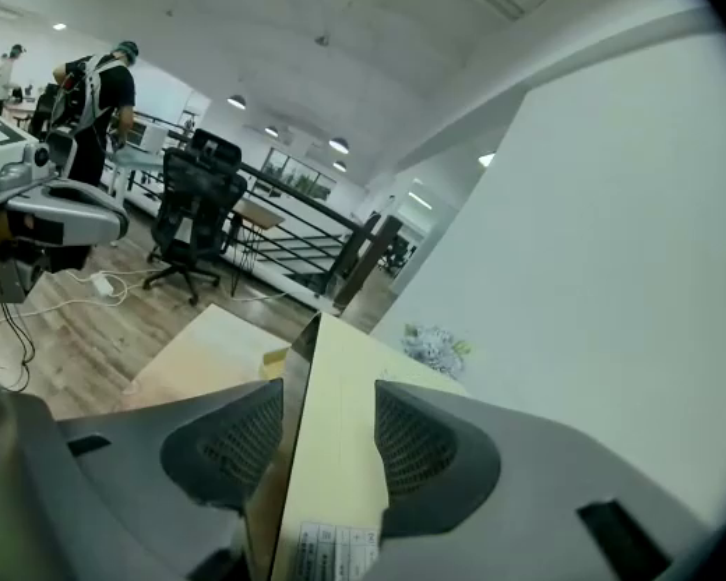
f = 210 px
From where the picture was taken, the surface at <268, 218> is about 150.4 centimeters away.
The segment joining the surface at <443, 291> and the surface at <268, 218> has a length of 140.7 centimeters.
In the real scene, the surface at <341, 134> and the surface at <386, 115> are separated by 110.4 centimeters, point to point.
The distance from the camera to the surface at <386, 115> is 364.1 centimeters.
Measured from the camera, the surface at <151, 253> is 117.2 centimeters away.
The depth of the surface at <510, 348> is 40.8 centimeters.
